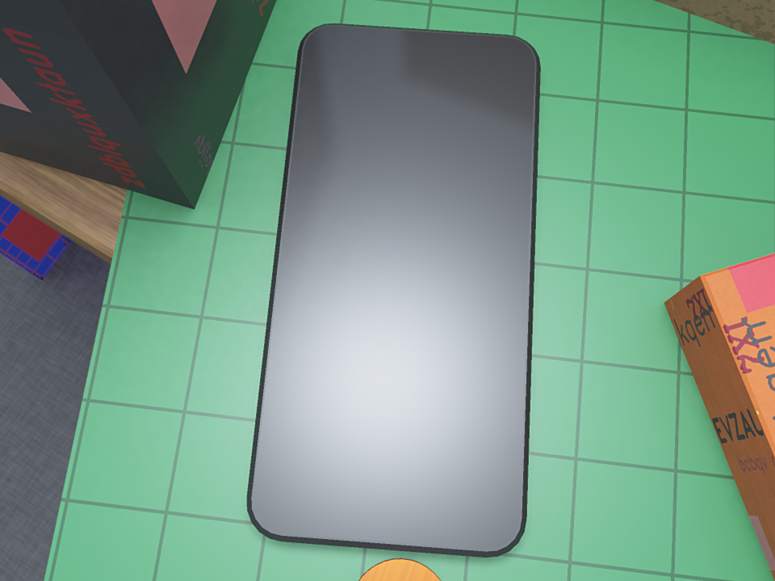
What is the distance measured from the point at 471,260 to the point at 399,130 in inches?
1.66

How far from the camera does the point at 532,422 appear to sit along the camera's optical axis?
21.8 cm

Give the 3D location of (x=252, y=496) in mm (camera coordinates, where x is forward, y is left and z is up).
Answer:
(206, 34, -51)

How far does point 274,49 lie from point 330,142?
39mm

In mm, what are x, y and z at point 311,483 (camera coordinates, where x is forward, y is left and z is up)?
(206, 19, -48)

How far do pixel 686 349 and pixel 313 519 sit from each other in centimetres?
10.7

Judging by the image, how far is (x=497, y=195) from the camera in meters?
0.226

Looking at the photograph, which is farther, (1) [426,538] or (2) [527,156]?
(2) [527,156]

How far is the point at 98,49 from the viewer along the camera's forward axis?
0.506 feet

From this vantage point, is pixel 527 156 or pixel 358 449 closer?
pixel 358 449

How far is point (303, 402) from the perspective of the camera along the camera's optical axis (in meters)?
0.212

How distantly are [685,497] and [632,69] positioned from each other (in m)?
0.122

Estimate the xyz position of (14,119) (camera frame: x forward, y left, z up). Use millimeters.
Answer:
(205, 92, 42)

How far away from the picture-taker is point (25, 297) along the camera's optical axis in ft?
3.143

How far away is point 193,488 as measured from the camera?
21.4 cm

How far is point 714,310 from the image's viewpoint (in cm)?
19.7

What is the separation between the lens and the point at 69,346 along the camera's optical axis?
3.095 feet

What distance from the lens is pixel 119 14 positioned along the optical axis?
6.23 inches

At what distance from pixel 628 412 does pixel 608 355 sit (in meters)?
0.016

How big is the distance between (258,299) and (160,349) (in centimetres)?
2.9
